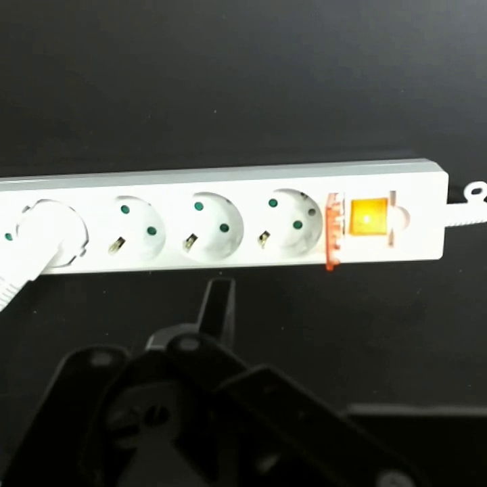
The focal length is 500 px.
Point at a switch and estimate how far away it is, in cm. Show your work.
Location: (368, 216)
Endpoints: (350, 217), (387, 217)
Size in the image = 387 - 350 = 37 px
Real size ≈ 2.0 cm
Depth = focal length · real size / size in the image = 500 · 2.0 / 37 = 27.0 cm
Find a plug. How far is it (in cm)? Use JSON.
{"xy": [41, 246], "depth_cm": 27.8}
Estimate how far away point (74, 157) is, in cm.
29.3
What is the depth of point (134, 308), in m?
0.33
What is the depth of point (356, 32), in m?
0.27
